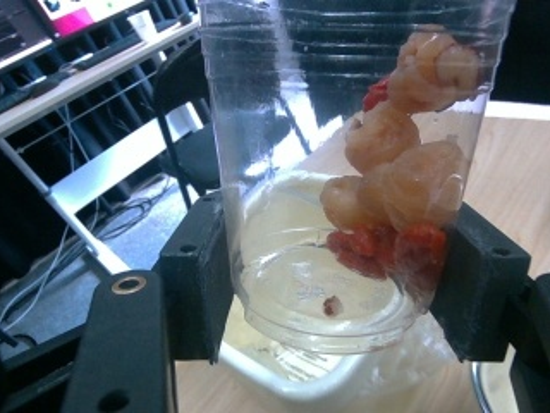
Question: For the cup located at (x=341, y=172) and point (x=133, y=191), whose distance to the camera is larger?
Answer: point (x=133, y=191)

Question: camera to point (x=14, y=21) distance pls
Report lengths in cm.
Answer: 144.8

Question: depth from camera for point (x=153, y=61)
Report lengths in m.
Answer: 1.863

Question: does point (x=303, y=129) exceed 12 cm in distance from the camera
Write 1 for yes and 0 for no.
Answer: 0

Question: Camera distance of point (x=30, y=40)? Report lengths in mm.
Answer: 1494

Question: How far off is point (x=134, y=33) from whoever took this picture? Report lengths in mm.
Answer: 1725

